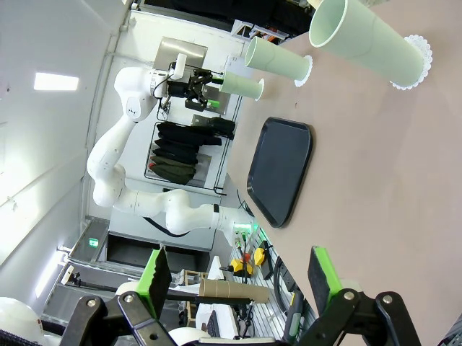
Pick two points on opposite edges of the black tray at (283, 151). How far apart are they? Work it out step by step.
Actual size ~ 26.7 cm
Opposite edges: (264, 215), (292, 121)
Size in the image = sqrt((292 - 264)**2 + (215 - 121)**2) = 98 px
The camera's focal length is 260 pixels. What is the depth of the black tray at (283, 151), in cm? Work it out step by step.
Depth = focal length * actual size / size in the image = 260 * 26.7 / 98 = 70.8 cm
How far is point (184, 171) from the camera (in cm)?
435.6
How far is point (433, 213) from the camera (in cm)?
24.7
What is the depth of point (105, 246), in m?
4.207
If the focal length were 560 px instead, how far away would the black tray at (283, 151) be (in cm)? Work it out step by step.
Depth = focal length * actual size / size in the image = 560 * 26.7 / 98 = 152.6 cm
